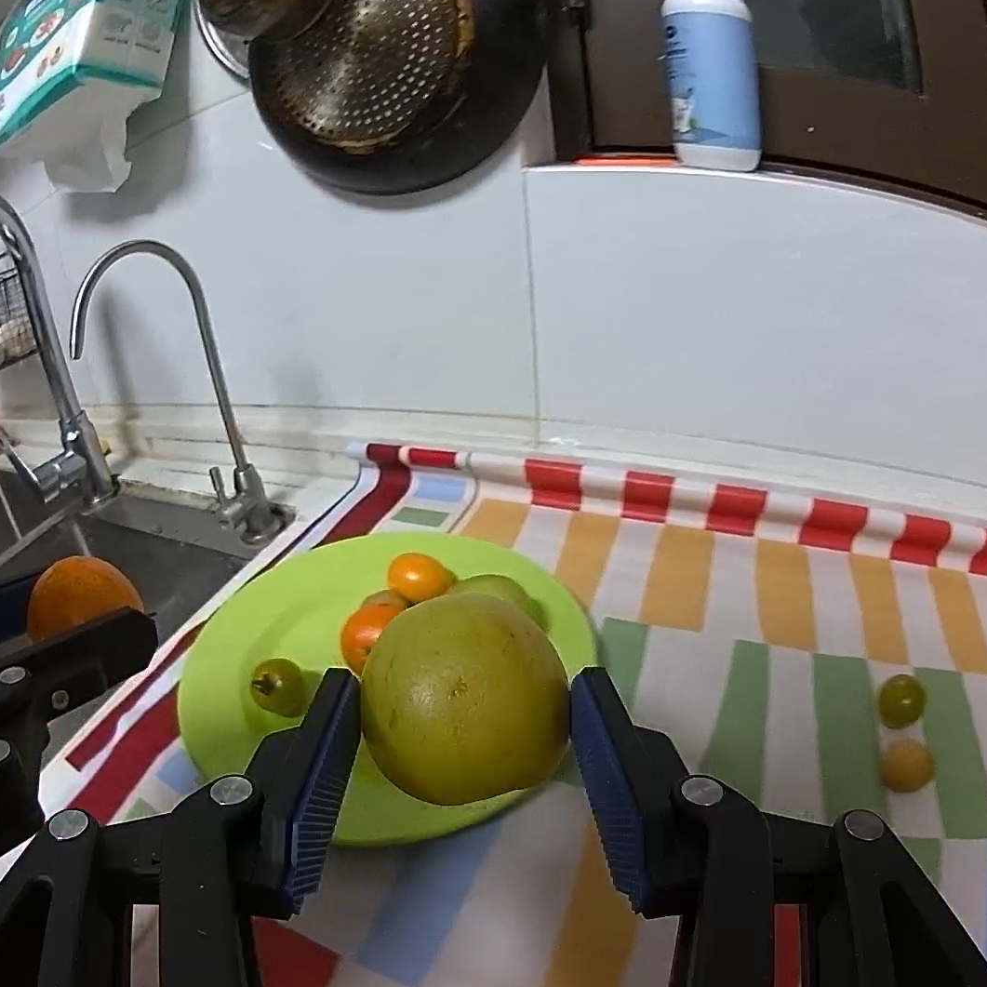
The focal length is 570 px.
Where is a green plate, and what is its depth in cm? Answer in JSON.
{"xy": [294, 610], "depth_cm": 33.6}
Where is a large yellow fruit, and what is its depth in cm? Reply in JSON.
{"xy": [464, 707], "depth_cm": 10.6}
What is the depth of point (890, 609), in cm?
29.3
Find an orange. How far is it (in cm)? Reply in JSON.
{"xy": [76, 590], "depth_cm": 13.3}
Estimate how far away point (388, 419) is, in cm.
47.6
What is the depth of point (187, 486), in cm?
53.9
